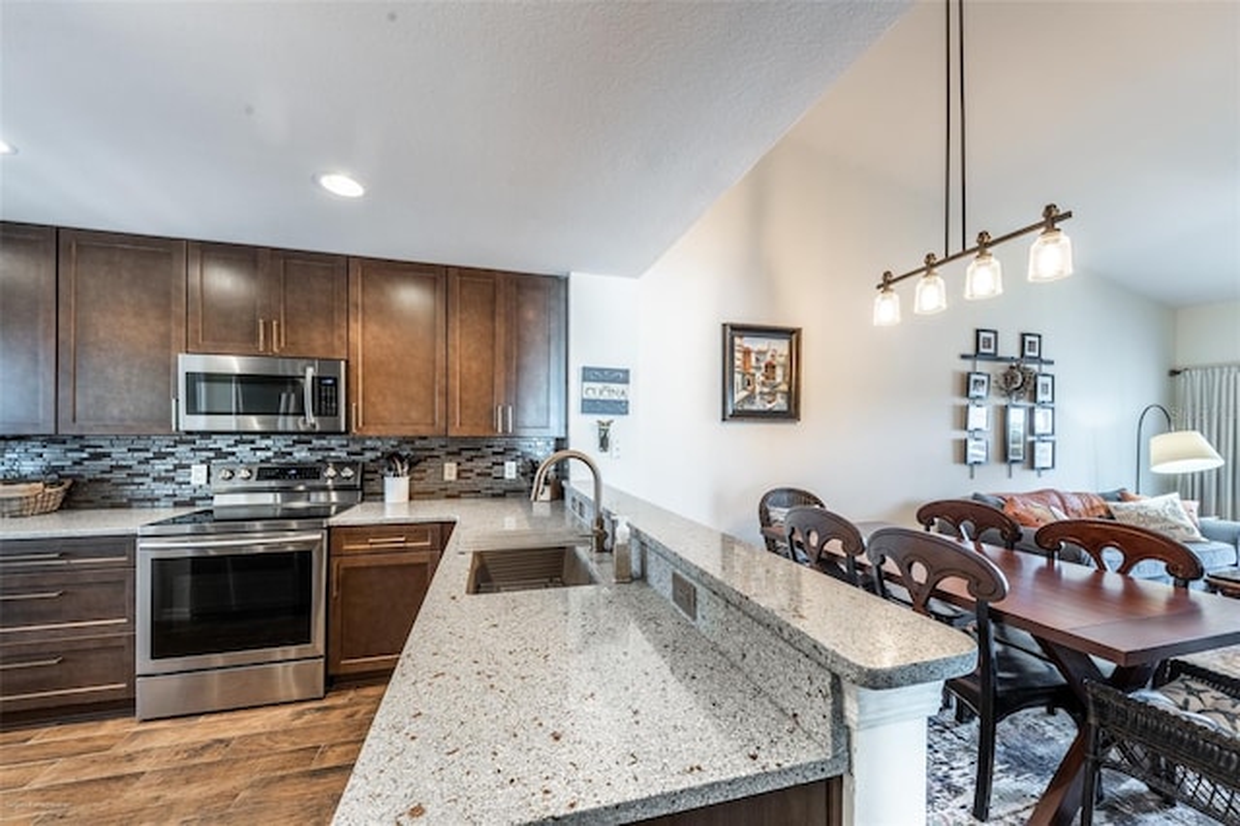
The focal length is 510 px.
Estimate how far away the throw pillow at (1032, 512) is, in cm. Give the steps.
Opposite edges: (1003, 507), (1055, 520)
Real span ≈ 41.4 cm
Span in pixels = sqrt((1055 - 1003)^2 + (520 - 507)^2) = 54 px
Depth = focal length * real span / span in pixels = 510 * 41.4 / 54 = 391.0 cm
